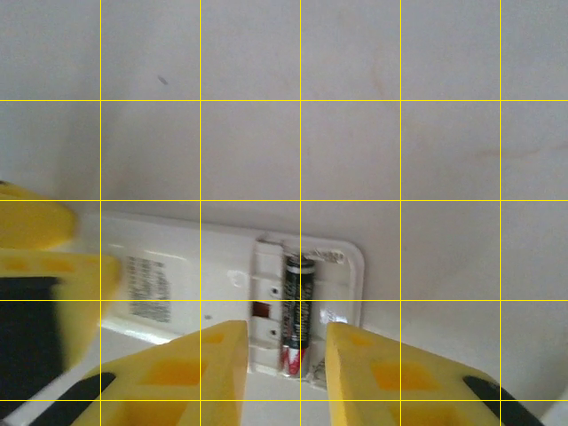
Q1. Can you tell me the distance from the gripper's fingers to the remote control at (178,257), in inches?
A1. ~2.3 inches

